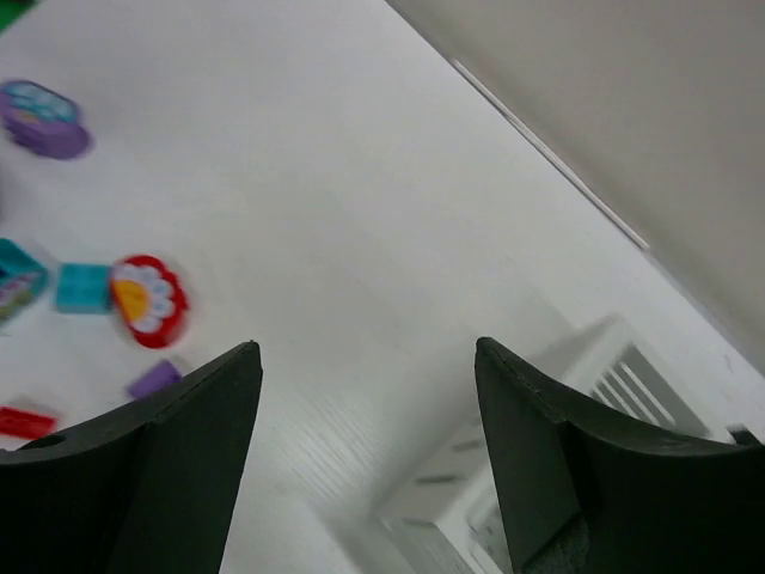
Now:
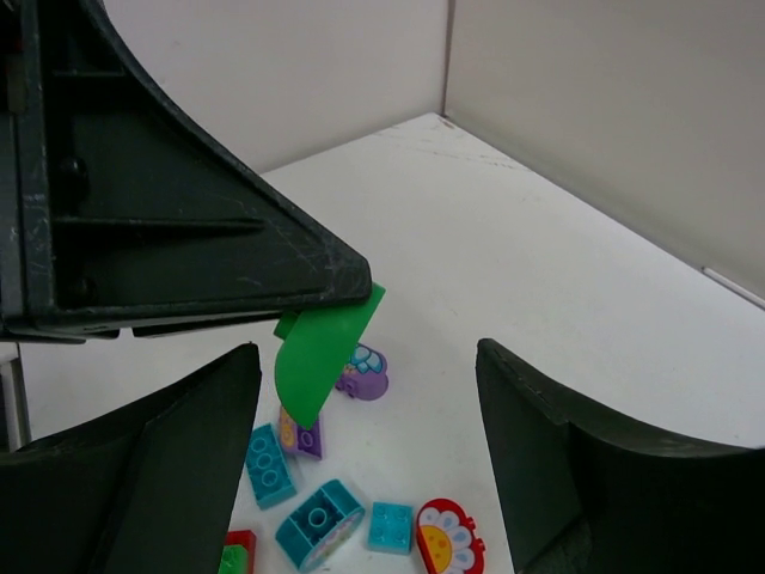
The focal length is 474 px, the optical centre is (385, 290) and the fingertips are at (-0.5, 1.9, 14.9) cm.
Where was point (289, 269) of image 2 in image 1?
out of view
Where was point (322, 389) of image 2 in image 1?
out of view
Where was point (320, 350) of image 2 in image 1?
out of view
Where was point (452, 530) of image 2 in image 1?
[151, 283]
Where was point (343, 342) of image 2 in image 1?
out of view
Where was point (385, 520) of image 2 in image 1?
[76, 280]
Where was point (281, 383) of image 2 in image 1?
out of view
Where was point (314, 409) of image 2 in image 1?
out of view
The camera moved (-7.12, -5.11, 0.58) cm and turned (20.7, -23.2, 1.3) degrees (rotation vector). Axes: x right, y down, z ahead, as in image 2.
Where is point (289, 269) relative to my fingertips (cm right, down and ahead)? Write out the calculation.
In image 1: out of view, so can't triangulate
Depth by eye ≈ 13.1 cm
Right of the camera = (x − centre x) × depth / focal length = (289 − 385) × 13.1 / 474 = -2.7 cm
Down from the camera = (y − centre y) × depth / focal length = (269 − 290) × 13.1 / 474 = -0.6 cm
Offset = (right, down, depth) − fingertips = (-2.7, -0.6, 13.1) − (-0.5, 1.9, 14.9) = (-2.2, -2.5, -1.8) cm
Between the fingers? no
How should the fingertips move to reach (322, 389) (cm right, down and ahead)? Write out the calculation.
In image 1: out of view, so can't triangulate
Depth by eye ≈ 13.8 cm
Right of the camera = (x − centre x) × depth / focal length = (322 − 385) × 13.8 / 474 = -1.8 cm
Down from the camera = (y − centre y) × depth / focal length = (389 − 290) × 13.8 / 474 = 2.9 cm
Offset = (right, down, depth) − fingertips = (-1.8, 2.9, 13.8) − (-0.5, 1.9, 14.9) = (-1.3, 1.0, -1.1) cm
Between the fingers? yes
